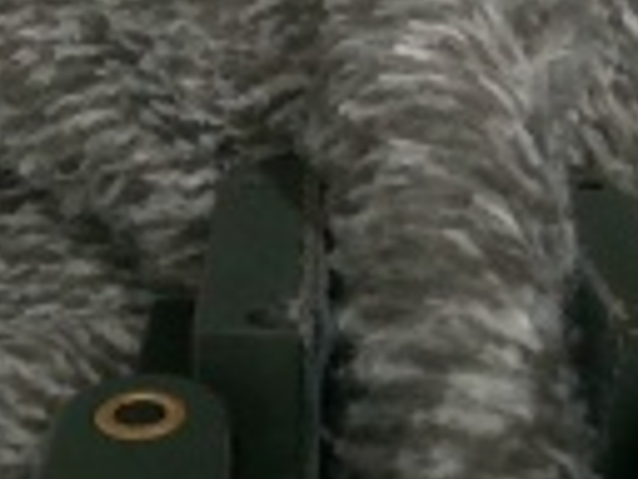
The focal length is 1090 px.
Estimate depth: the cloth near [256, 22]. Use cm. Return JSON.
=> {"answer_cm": 9.0}
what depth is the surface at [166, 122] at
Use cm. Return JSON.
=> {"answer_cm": 9.3}
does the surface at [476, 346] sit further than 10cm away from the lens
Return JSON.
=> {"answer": false}
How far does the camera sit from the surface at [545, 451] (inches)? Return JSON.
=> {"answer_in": 2.9}
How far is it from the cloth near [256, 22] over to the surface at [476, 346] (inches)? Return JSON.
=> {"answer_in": 1.3}
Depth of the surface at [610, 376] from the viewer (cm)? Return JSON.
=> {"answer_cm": 7.3}
